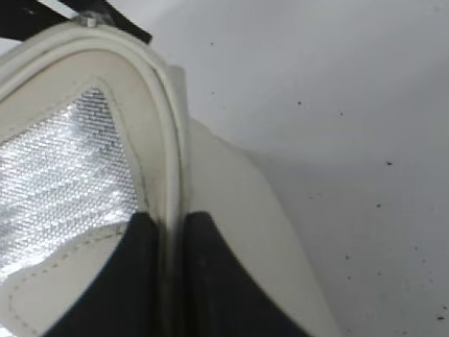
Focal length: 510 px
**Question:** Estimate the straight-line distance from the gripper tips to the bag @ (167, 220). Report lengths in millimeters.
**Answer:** 12 millimetres

